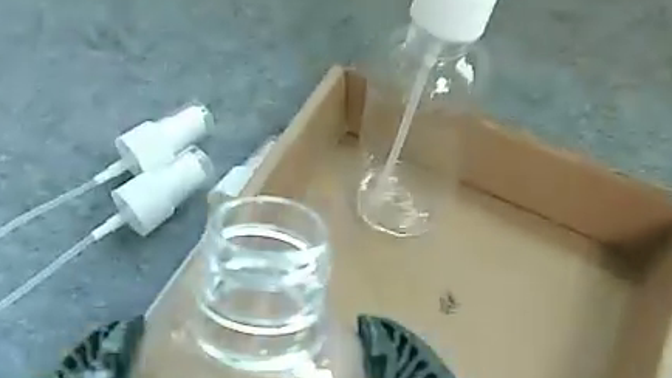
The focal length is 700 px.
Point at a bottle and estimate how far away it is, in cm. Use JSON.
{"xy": [423, 79], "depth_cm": 22.7}
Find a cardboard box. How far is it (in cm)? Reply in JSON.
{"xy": [569, 262], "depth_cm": 28.4}
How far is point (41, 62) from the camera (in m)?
0.352
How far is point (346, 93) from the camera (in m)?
0.301
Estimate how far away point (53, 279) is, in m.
0.286
